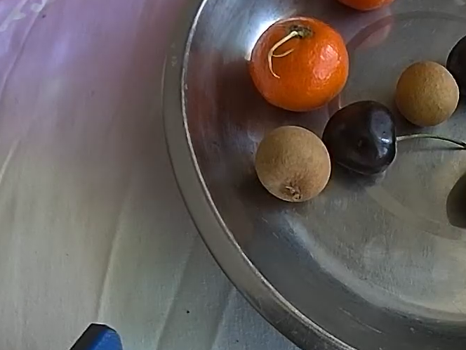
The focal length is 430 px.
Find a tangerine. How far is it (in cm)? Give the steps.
Position in the image: (298, 62)
Edge pixels: (248, 64), (348, 64)
Span in pixels = 348 - 248 = 100 px
True span ≈ 4.0 cm
Distance = focal length × true span / span in pixels = 430 × 4.0 / 100 = 17.2 cm
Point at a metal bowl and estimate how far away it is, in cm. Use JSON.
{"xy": [384, 277], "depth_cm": 16.8}
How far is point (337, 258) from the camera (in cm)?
16.9
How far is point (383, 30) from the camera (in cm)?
20.7
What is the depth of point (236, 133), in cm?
17.6
